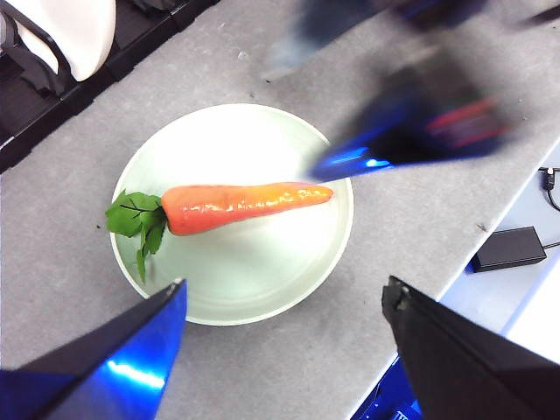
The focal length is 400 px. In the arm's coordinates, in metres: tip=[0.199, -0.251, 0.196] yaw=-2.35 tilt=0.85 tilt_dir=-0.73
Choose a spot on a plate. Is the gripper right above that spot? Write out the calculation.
Plate: at (249, 269)
Where the gripper would land: (301, 364)
Error right in the image: about -0.041 m
Error up in the image: about 0.072 m
Image right, in the arm's axes = (cos(yaw), sin(yaw)) = (cos(-2.35), sin(-2.35)) = (-0.703, -0.711)
Image up, in the arm's axes = (-sin(yaw), cos(yaw)) = (0.711, -0.703)
Move = error right * image right + error up * image up = -0.041 * (-0.703, -0.711) + 0.072 * (0.711, -0.703) = (0.080, -0.021) m
New position = tip + move = (0.199, -0.251) + (0.080, -0.021) = (0.279, -0.272) m
Distance to move = sqrt(0.080^2 + (-0.021)^2) = 0.083 m
Lined up (within 0.02 m)? 0.083 >= 0.02, so no
